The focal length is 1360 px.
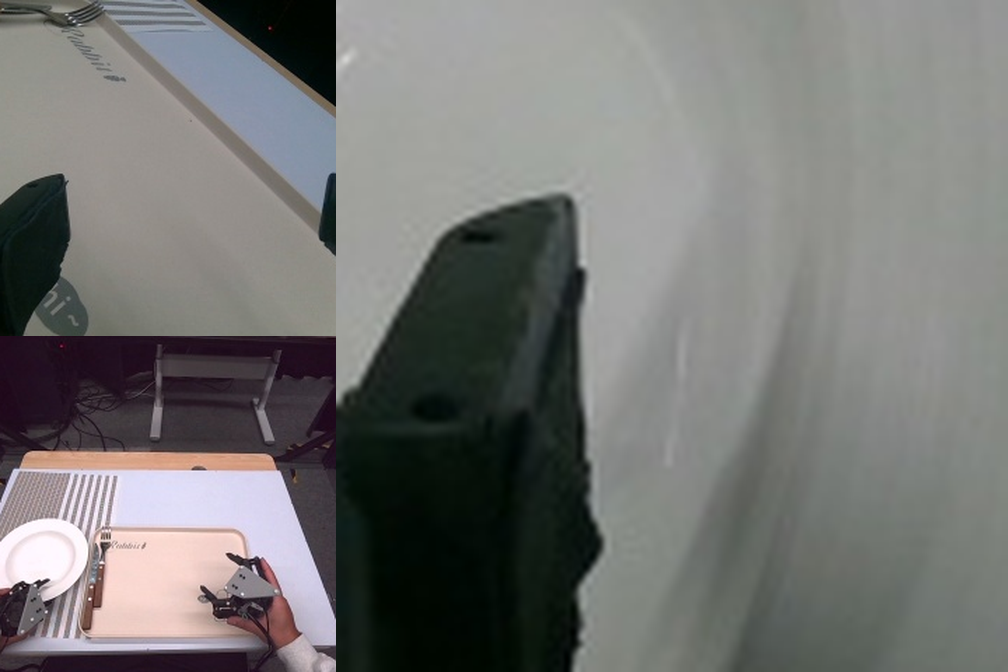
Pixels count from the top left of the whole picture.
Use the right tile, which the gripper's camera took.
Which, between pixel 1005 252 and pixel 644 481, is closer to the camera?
pixel 1005 252

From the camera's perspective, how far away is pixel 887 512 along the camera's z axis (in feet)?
0.261

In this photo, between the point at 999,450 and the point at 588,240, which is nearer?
the point at 999,450

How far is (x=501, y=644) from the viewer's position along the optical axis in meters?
0.080

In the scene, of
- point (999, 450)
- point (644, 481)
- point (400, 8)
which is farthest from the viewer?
point (400, 8)

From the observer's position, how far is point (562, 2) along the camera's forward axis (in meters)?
0.145

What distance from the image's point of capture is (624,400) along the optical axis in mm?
120

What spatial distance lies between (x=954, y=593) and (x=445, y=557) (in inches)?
1.15

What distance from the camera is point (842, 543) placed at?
8.1cm

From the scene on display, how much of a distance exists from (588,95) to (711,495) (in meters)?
0.049

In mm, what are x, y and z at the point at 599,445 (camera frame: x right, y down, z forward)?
(-6, 10, 121)

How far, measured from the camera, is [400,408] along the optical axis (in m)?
0.081

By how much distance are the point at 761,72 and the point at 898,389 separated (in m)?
0.044

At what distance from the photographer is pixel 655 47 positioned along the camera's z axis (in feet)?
0.439

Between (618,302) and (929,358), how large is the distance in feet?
0.156

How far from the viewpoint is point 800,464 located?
8.4 cm

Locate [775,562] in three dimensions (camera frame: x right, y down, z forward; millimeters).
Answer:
(7, 14, 85)
